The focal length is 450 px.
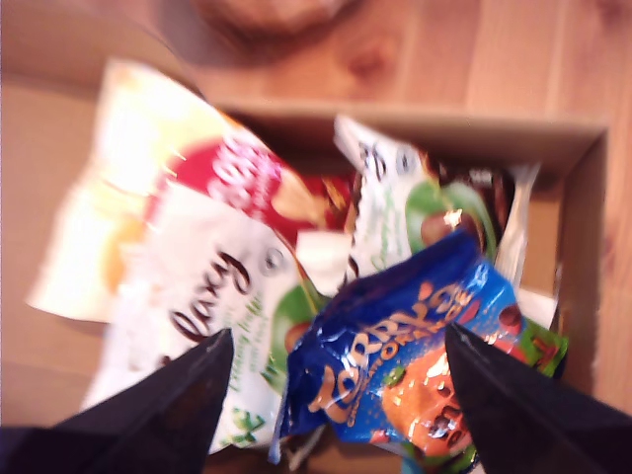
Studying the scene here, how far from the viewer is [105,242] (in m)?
0.200

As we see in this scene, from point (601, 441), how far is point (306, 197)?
16.7 centimetres

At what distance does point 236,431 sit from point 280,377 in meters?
0.029

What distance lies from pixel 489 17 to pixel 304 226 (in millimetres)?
176

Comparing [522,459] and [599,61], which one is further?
[599,61]

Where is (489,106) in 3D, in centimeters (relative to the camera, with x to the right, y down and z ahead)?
(9.6, -7.9, 25.9)

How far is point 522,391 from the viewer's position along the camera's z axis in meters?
0.090

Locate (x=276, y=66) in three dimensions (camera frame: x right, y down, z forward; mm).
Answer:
(-31, -115, 293)

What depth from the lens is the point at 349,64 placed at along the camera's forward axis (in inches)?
11.12

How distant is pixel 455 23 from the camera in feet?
0.893

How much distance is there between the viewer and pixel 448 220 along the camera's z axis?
0.211 m

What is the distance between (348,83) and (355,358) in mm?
176

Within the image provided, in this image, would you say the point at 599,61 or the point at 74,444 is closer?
the point at 74,444

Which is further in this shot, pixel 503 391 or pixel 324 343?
pixel 324 343

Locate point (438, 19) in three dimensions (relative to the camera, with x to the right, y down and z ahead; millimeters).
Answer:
(71, -137, 275)

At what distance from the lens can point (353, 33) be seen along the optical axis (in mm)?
285

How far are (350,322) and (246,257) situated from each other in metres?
0.054

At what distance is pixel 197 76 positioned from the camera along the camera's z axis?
0.305m

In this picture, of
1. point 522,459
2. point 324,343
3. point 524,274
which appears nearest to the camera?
point 522,459

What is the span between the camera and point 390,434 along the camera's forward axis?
0.189m

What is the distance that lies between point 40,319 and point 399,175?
249 mm

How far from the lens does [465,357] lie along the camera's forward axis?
0.377 ft

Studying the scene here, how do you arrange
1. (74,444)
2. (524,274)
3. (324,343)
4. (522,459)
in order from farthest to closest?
(524,274) > (324,343) > (522,459) > (74,444)
